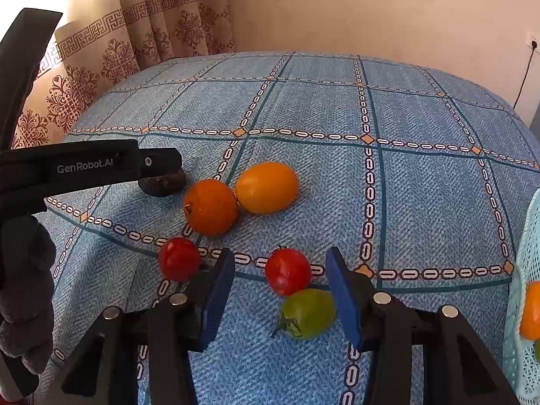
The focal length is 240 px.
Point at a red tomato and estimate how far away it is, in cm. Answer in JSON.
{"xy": [288, 272], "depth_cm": 12.0}
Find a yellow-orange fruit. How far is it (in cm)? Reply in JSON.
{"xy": [267, 187], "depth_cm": 15.2}
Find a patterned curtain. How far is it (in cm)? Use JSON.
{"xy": [159, 35], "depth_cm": 50.1}
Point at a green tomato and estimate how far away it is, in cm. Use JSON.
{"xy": [307, 312], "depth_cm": 10.2}
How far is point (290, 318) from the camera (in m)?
0.103
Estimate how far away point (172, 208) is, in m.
0.178
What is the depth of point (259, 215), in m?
0.169
